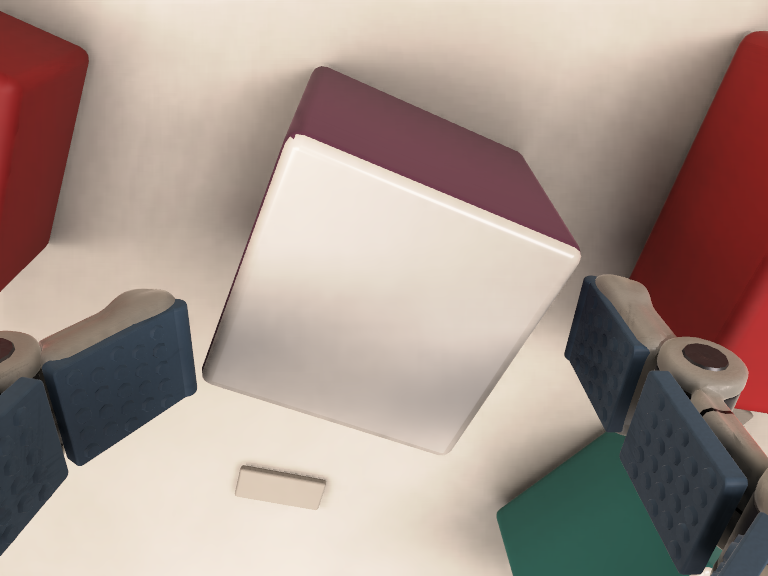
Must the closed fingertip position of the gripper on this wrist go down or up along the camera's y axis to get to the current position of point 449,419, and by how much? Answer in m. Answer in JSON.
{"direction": "down", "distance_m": 0.024}

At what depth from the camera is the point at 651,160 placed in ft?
0.549

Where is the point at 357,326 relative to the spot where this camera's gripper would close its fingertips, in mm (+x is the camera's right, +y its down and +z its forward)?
(2, 2, -17)

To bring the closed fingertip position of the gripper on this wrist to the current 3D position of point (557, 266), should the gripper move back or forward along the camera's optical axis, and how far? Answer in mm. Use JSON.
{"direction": "back", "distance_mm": 24}

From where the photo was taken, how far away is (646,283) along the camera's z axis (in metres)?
0.173

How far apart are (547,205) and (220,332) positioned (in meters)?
0.073

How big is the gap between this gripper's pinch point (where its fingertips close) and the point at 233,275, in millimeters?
59

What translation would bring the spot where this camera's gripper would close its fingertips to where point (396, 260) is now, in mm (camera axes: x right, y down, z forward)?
(9, -11, -25)

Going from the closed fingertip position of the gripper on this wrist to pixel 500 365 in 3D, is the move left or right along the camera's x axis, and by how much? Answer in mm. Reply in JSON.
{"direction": "right", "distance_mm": 31}

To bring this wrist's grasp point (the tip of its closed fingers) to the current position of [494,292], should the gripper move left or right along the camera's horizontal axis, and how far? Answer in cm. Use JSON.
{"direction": "right", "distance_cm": 2.8}

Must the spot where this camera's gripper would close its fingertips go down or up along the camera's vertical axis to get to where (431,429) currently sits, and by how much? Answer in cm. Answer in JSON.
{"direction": "down", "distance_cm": 2.6}

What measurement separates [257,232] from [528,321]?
0.183 ft

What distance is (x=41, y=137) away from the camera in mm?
139

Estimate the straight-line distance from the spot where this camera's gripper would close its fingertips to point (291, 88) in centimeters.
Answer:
6.1

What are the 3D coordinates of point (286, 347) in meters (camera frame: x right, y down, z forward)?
(-0.020, 0.012, 0.125)

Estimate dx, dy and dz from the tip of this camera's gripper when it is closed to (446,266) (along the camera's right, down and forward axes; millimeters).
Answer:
(19, -9, -24)

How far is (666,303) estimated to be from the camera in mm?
162

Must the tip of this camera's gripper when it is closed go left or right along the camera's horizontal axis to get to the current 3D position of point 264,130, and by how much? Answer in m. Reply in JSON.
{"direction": "left", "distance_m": 0.025}

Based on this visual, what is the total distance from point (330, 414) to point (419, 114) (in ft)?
0.246

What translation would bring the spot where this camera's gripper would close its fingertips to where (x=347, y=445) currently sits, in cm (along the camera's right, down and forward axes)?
(-0.6, 5.1, 8.1)
